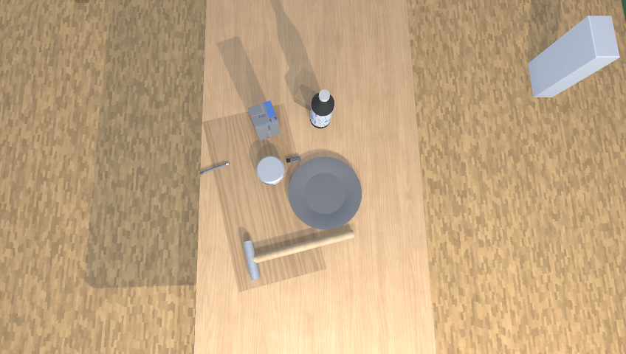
Please estimate how far the point at (434, 172) lies from the plate at (325, 193). In m, please. No need to be exact. Tell me briefly. Somewhere around 1.01 m.
Please estimate how far the point at (430, 209) lies from the bottle at (322, 109). In m, please. No need to be exact. Tell me briefly. Somewhere around 1.10 m.
Please estimate how far the box at (264, 120) lies from the point at (308, 104). In m, please. No need to be exact. Tell me briefly. Somewhere around 0.17 m.
Please estimate how far the point at (401, 331) lies from the point at (416, 325). In m, please. No need to be exact. Tell me briefly. Somewhere around 0.05 m.
